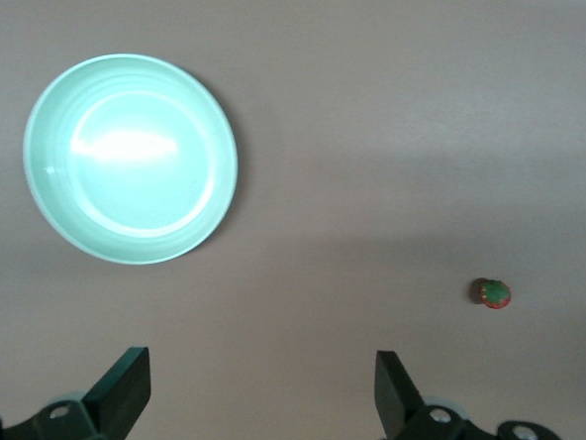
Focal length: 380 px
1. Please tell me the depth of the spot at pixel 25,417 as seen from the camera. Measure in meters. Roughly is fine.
It's about 0.43 m away.
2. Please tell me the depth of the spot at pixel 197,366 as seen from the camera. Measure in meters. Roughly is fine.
It's about 0.43 m away.
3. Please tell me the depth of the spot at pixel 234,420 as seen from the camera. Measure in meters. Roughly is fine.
It's about 0.45 m away.
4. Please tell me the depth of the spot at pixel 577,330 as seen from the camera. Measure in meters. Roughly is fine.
It's about 0.46 m away.
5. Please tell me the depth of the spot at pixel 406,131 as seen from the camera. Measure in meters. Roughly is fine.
It's about 0.40 m away.
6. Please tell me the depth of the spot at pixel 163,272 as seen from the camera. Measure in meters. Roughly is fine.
It's about 0.41 m away.
